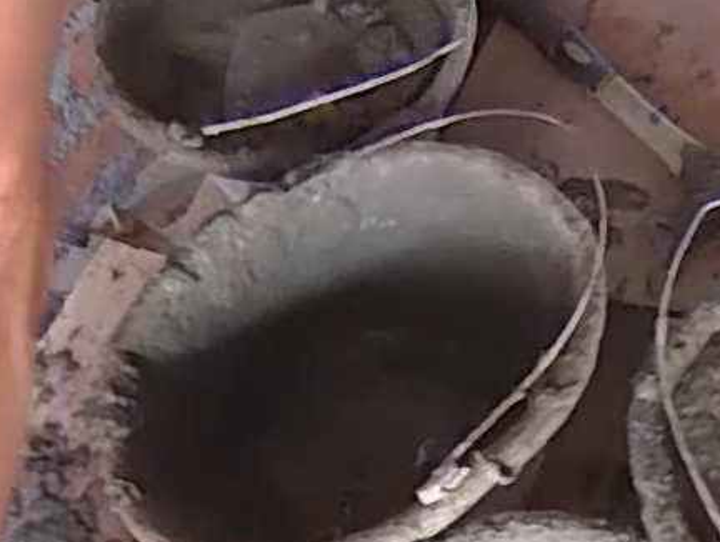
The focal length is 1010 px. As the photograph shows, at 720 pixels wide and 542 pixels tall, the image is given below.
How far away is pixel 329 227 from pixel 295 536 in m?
0.20

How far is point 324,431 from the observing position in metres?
0.69

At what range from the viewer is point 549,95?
723 millimetres

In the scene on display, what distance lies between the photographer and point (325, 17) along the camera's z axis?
0.71 m

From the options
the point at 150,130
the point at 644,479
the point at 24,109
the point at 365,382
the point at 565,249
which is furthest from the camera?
the point at 365,382

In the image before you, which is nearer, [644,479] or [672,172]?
[644,479]

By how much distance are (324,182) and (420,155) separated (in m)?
0.06

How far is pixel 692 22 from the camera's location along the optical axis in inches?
29.43

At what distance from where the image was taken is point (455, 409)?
28.68 inches

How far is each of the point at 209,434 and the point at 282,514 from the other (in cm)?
6.9

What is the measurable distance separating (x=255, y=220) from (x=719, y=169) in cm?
29.0

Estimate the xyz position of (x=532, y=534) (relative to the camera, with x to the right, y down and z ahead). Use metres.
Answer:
(0.078, 0.118, 0.458)

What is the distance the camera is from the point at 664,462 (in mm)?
462

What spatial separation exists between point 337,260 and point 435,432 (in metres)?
0.17

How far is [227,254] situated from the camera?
0.58 meters

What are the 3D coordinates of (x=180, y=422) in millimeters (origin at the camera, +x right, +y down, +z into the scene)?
(-105, 89, 637)

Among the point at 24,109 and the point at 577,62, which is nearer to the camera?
the point at 24,109

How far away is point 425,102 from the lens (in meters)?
0.62

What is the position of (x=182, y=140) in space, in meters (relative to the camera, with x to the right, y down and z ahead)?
(-0.106, -0.080, 0.624)

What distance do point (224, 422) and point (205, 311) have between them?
98mm

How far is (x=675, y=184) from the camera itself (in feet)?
2.10

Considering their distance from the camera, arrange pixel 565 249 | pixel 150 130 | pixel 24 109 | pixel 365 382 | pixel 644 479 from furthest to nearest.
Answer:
pixel 365 382 > pixel 150 130 > pixel 565 249 > pixel 644 479 > pixel 24 109

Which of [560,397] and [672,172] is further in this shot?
[672,172]
